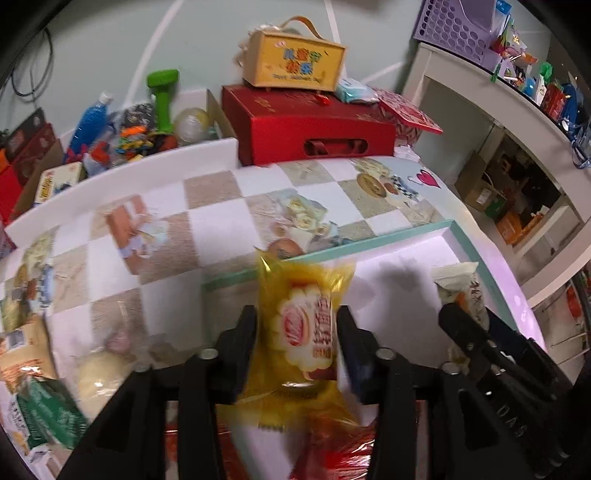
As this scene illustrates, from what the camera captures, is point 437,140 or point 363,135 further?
point 437,140

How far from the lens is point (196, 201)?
220mm

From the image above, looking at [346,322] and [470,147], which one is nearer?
[346,322]

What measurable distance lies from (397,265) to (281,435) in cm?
18.7

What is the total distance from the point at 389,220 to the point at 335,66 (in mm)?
401

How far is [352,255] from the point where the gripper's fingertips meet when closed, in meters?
0.091

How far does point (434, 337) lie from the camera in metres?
0.173

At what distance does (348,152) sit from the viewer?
405 millimetres

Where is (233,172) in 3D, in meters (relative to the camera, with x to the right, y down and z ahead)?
(-0.073, -0.099, 0.257)

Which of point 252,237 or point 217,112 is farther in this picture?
point 217,112

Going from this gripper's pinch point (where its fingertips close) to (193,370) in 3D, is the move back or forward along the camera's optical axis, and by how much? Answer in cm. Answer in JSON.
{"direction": "back", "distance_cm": 6.3}

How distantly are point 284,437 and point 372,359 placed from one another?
10.4 cm

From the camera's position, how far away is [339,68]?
0.383m

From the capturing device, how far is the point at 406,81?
54.8cm

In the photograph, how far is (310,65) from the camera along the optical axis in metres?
0.363

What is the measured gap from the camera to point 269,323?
12.4 centimetres

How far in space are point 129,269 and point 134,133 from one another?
0.322m

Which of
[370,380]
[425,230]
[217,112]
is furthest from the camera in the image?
[217,112]

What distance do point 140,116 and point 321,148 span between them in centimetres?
37.2

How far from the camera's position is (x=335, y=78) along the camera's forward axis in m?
0.404

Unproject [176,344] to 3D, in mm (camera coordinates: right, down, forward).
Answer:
(-91, 70, 148)

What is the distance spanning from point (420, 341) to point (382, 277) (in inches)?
2.85

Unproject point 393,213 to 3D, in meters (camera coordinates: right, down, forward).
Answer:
(0.127, -0.052, 0.266)

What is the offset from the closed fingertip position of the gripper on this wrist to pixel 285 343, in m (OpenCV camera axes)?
(-0.005, 0.014, -0.014)

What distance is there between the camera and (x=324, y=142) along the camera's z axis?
36.8 centimetres

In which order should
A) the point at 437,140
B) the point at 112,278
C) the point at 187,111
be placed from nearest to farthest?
the point at 112,278 < the point at 187,111 < the point at 437,140

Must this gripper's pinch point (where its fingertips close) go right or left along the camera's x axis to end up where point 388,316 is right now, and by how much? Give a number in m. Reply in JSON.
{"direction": "right", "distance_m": 0.083}
